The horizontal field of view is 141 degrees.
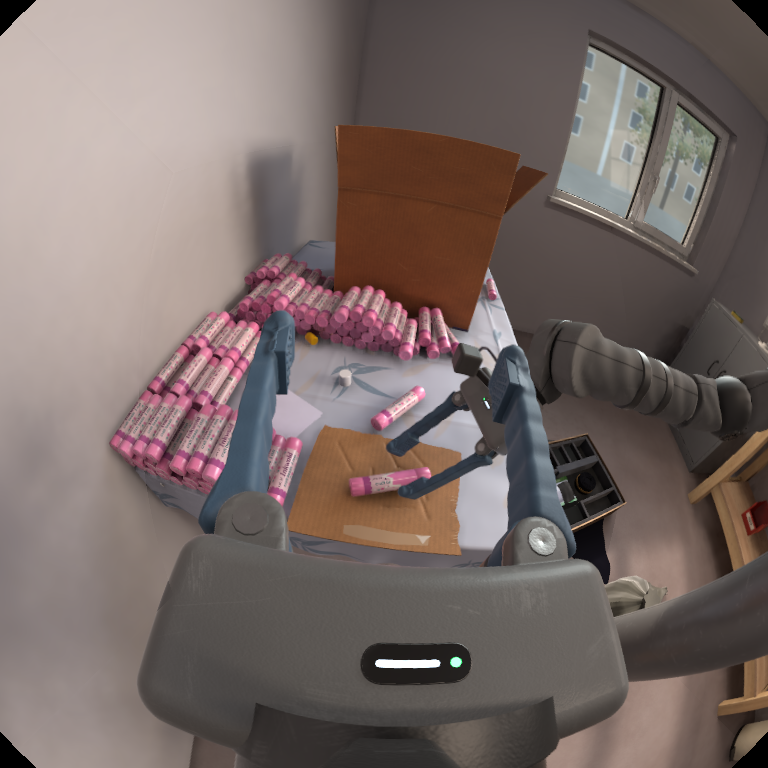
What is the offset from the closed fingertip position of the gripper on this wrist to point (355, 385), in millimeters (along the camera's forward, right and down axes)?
(405, -60, 22)

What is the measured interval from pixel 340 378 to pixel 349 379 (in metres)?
0.017

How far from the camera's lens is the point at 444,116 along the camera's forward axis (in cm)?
120.4

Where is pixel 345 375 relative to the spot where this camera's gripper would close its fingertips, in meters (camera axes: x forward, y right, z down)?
(0.386, -0.077, 0.004)

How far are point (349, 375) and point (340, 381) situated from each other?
0.021 metres

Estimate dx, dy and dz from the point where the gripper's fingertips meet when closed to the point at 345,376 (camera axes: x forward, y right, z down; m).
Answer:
(0.384, -0.077, 0.005)

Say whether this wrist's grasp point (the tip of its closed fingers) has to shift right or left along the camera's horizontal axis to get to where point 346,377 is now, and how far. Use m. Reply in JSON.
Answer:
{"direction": "left", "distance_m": 0.075}

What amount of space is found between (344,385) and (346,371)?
0.026 m

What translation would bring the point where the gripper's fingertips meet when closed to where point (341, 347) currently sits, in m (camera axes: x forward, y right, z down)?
(0.479, -0.097, -0.058)

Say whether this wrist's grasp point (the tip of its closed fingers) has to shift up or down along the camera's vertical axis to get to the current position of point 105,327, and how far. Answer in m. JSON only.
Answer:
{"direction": "up", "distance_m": 0.062}

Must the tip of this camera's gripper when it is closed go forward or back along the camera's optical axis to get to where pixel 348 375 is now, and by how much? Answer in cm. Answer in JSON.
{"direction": "forward", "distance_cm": 38.7}

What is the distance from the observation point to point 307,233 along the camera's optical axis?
3.653 feet

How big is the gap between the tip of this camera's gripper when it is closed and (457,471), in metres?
0.222

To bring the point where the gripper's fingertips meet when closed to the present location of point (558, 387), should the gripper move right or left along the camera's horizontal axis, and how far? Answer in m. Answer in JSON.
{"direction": "right", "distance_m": 0.183}

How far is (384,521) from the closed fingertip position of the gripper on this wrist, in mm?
303

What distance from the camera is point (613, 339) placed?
1984 mm

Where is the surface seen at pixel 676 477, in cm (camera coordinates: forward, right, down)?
(125.8, 180.0, 57.5)

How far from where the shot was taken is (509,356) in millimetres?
160

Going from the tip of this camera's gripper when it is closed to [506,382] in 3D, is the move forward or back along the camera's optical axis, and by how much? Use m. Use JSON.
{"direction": "back", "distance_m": 0.030}

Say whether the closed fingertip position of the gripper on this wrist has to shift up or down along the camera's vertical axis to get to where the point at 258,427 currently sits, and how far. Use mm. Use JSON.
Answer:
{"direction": "down", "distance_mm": 33}
